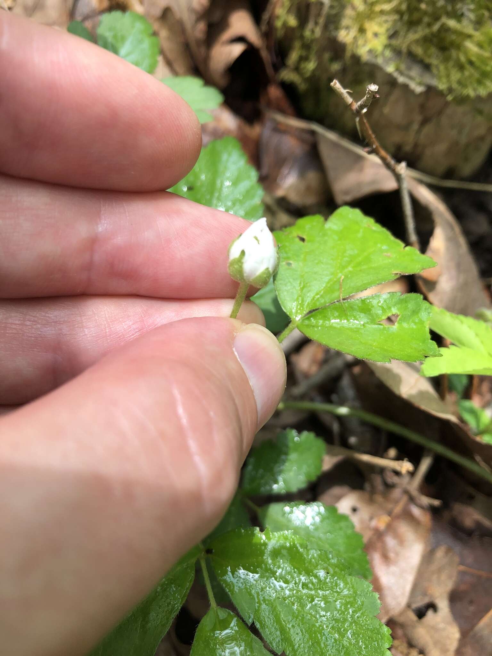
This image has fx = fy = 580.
Operator: Tell me the width of the white flower bud at (253, 255) in the real world.
[A] 2cm
[B] 1cm
Robot: B
Operator: Who's closer to the camera, the white flower bud at (253, 255) or the dry brown leaf at (389, 543)?
[A] the dry brown leaf
[B] the white flower bud
Robot: B
